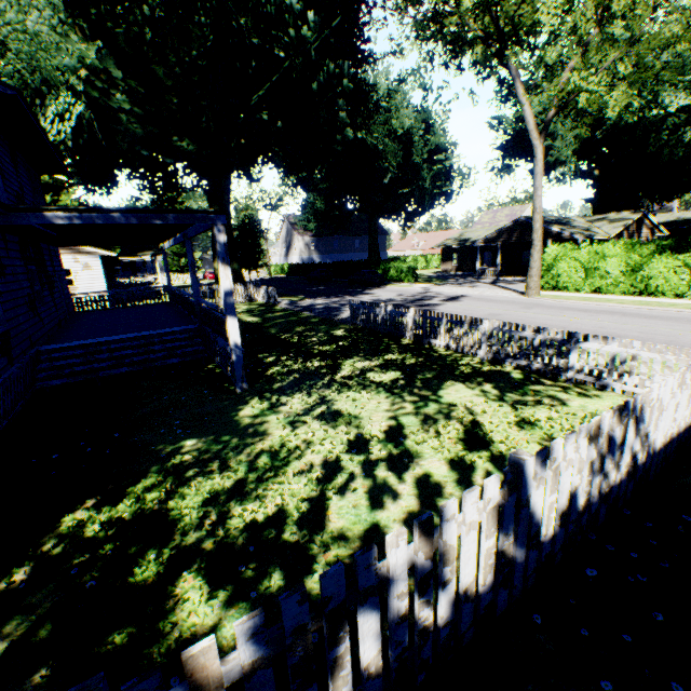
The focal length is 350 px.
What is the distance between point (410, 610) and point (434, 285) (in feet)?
103

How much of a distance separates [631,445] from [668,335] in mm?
11359

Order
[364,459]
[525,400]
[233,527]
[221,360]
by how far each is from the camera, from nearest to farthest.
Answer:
[233,527] < [364,459] < [525,400] < [221,360]

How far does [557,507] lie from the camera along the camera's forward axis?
3.49 metres

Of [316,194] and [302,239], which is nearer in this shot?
[316,194]

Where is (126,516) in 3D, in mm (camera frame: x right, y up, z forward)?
(-3078, -2409, 4863)

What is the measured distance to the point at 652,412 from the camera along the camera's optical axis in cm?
439

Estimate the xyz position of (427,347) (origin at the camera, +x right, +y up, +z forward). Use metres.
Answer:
(2.93, -0.06, 12.44)

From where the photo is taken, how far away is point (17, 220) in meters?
6.29

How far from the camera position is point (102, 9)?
15.4 metres

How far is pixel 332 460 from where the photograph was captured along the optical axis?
5.91 m

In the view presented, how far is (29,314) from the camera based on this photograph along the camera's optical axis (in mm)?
10875

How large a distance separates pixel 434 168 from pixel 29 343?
165 ft

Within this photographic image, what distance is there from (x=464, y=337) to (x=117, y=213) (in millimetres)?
9701

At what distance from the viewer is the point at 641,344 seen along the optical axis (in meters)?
11.3

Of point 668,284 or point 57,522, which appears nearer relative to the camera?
point 57,522

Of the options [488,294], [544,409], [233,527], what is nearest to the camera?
[233,527]

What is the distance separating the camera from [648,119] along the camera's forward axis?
30.5 metres

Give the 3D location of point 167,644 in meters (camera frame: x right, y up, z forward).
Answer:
(-1.62, -2.73, 3.16)

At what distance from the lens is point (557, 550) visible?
364 cm

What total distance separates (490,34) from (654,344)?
21374 millimetres

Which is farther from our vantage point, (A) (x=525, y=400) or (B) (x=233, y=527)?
(A) (x=525, y=400)

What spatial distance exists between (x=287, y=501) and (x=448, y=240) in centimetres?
4855
